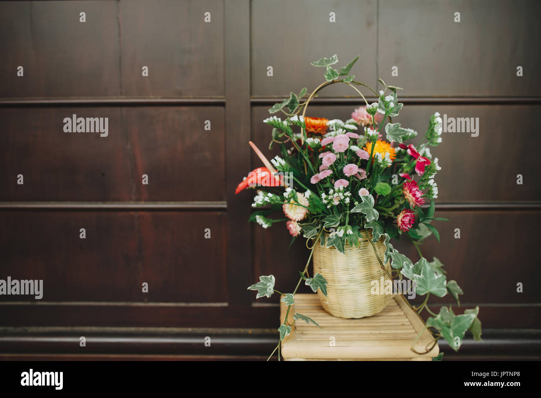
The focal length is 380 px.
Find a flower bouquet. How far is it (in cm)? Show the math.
Location: (355, 203)
Endpoints: (312, 63), (455, 349)
Size in pixels = √((455 - 312)² + (349 - 63)²) = 320 px
Actual size ≈ 61.3 cm
Distance = focal length × actual size / size in pixels = 380 × 61.3 / 320 = 72.8 cm
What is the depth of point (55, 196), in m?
1.005
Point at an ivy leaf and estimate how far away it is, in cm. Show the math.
Location: (429, 281)
Endpoints: (420, 272), (444, 295)
Size in pixels = √((444 - 420)² + (295 - 272)²) = 33 px
Actual size ≈ 5.3 cm
Distance = focal length × actual size / size in pixels = 380 × 5.3 / 33 = 61.0 cm
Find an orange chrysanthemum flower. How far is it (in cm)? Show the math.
Location: (380, 149)
Endpoints: (364, 145), (395, 153)
Size in pixels = √((395 - 364)² + (153 - 145)²) = 32 px
Actual size ≈ 6.0 cm
Distance = focal length × actual size / size in pixels = 380 × 6.0 / 32 = 71.2 cm
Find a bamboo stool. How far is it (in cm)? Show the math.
Location: (355, 333)
Endpoints: (280, 320), (433, 338)
Size in pixels = √((433 - 280)² + (338 - 320)²) = 154 px
Actual size ≈ 28.8 cm
Distance = focal length × actual size / size in pixels = 380 × 28.8 / 154 = 71.1 cm
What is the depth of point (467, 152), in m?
0.971
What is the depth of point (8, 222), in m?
1.008
